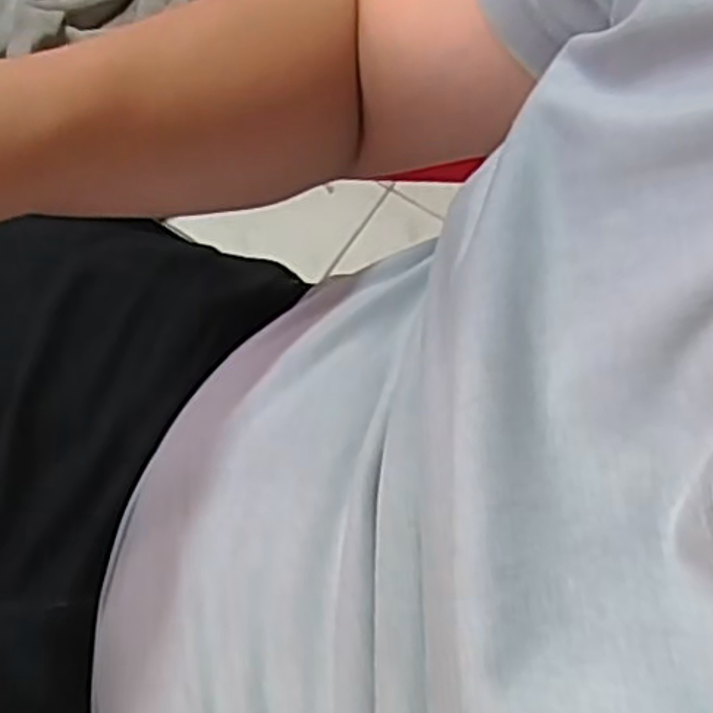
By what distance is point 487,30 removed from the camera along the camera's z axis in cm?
29.2

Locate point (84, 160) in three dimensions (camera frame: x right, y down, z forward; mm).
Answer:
(-82, -59, 257)

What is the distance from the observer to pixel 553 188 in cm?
22.8

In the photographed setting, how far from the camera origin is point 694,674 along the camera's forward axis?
0.596ft

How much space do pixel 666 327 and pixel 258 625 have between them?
0.153 metres

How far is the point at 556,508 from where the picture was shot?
0.676 ft

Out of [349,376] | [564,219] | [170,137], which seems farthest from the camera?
[349,376]

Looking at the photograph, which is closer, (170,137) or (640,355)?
(640,355)

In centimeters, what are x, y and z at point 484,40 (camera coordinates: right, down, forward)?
(4.1, -10.4, 29.6)

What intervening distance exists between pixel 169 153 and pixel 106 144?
29 mm

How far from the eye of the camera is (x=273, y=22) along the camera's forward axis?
31.6 cm

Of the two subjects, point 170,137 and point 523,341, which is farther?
point 170,137

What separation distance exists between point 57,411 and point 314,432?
0.509 feet

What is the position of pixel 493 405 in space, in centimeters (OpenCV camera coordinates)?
(2.9, 1.0, 21.4)

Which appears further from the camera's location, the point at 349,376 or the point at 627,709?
the point at 349,376

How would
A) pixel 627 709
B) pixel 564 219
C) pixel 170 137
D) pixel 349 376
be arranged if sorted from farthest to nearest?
pixel 349 376
pixel 170 137
pixel 564 219
pixel 627 709

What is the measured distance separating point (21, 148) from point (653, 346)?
0.165 metres

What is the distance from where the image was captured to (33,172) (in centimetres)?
24.2

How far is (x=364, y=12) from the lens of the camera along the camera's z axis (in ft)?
1.100

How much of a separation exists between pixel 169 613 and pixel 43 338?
6.20 inches

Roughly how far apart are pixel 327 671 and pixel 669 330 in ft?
0.451

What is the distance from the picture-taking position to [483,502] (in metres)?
0.206

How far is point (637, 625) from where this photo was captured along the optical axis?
191mm
